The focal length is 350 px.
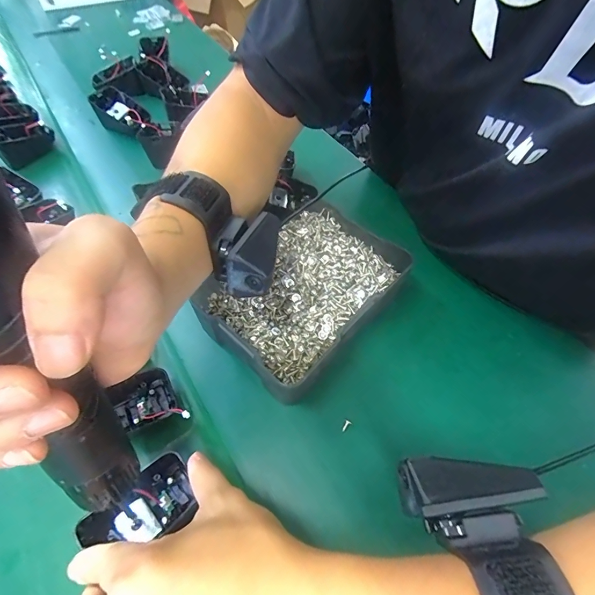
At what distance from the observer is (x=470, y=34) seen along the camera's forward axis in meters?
0.194

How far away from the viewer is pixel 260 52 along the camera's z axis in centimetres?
25.7

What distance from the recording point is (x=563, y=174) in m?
0.198

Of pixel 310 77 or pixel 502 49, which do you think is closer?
pixel 502 49

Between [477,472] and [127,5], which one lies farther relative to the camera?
[127,5]

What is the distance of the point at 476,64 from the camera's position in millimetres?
202

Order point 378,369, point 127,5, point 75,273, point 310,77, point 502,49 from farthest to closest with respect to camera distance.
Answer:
point 127,5 → point 378,369 → point 310,77 → point 502,49 → point 75,273

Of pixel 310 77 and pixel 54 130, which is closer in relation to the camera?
pixel 310 77

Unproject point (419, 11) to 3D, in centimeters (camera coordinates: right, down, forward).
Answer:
(7.2, -17.0, 21.0)

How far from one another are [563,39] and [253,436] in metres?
0.297

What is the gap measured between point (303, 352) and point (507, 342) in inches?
7.18

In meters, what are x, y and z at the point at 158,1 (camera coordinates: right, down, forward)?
(-0.272, -0.579, 0.693)

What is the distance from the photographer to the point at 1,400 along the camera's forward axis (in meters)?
0.109

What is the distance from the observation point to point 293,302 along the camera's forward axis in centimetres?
29.1

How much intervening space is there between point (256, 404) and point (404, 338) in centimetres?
13.7

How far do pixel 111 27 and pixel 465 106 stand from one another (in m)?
0.701

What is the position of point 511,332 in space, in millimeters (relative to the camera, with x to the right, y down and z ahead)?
(189, 31, 312)

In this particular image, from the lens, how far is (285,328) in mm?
274

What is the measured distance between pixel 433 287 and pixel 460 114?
150mm

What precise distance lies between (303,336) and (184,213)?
123 millimetres

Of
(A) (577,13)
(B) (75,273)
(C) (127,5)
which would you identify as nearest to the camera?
(B) (75,273)

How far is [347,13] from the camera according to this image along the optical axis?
0.228 metres

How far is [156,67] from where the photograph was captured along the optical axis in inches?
19.50
